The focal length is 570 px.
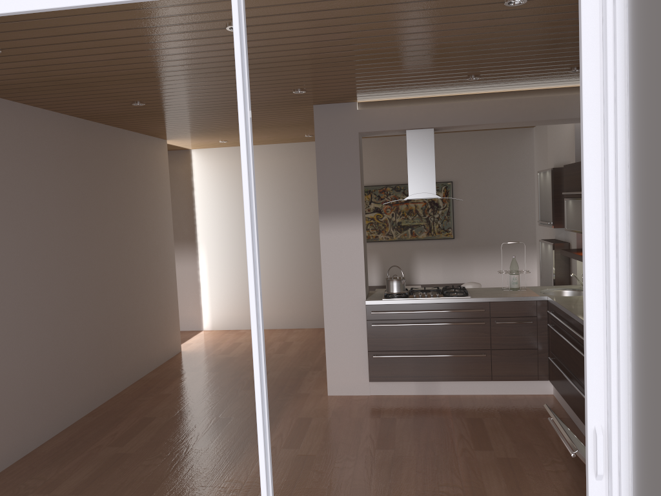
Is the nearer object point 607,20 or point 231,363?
point 607,20

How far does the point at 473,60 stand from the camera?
380cm

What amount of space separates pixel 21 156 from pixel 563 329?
446cm

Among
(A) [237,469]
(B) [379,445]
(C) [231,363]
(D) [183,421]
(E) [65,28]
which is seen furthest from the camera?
(C) [231,363]

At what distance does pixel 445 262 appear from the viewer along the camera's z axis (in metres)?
8.06

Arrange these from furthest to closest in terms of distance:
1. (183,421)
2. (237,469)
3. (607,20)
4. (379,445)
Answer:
(183,421)
(379,445)
(237,469)
(607,20)

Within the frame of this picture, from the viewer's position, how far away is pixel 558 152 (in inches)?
236

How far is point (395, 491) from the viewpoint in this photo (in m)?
3.55

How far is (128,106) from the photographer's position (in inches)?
191

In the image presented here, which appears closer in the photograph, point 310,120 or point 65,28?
point 65,28

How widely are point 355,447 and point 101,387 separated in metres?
2.69

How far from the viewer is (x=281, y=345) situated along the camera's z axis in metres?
7.43

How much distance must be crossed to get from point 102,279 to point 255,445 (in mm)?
2370

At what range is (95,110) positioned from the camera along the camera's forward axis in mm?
4921

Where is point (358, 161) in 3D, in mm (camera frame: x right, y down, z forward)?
(254, -786, 5185)

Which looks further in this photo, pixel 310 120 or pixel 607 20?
pixel 310 120

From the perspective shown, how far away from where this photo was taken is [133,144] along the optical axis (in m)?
6.30

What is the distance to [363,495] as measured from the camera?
3.53 m

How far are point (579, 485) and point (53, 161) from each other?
4.66m

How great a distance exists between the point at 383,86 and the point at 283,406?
9.53 ft

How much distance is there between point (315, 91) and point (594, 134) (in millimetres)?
3137

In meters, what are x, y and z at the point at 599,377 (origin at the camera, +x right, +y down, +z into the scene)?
(0.83, 0.40, 1.77)

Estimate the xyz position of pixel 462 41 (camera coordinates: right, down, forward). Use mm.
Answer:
(765, -1199, 3319)
